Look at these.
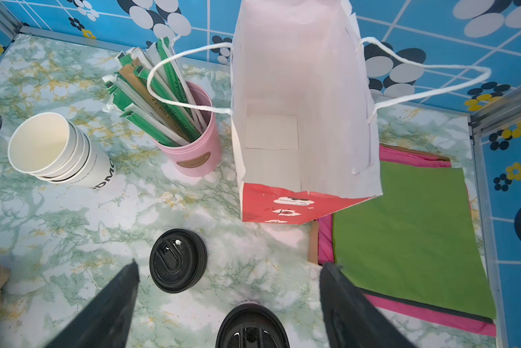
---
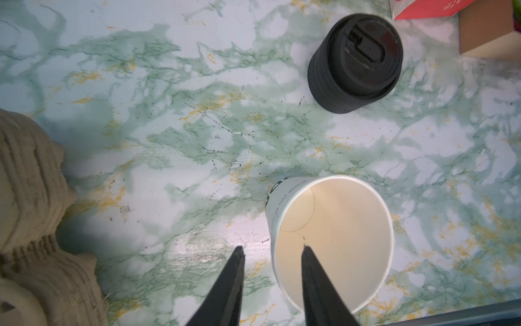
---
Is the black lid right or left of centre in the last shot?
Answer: right
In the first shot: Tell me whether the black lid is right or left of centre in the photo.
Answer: left
